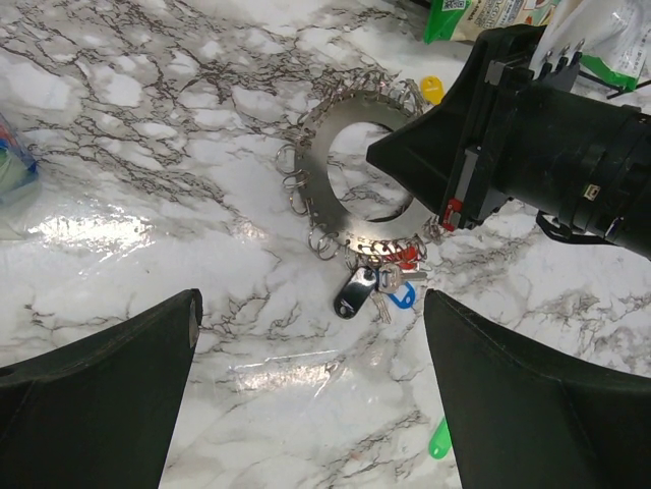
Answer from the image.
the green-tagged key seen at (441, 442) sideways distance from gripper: Right by 0.110 m.
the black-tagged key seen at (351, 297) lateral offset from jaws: Right by 0.025 m.
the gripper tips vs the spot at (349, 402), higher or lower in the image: Higher.
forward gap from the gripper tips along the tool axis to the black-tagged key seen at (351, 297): 0.094 m.
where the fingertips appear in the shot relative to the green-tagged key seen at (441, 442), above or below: Above.
